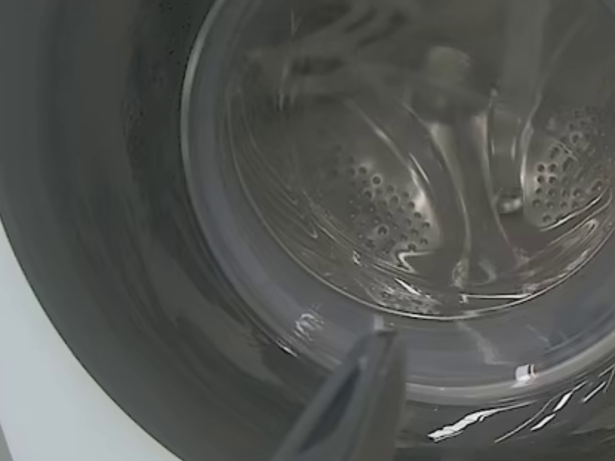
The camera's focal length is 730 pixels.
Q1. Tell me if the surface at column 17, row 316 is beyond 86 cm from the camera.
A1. No.

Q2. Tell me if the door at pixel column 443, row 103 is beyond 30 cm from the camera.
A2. Yes.

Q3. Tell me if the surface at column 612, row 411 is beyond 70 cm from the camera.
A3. No.

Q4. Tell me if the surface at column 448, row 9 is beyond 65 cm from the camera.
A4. No.

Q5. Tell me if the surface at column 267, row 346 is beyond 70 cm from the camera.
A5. No.

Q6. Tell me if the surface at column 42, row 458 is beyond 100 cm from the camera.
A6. No.

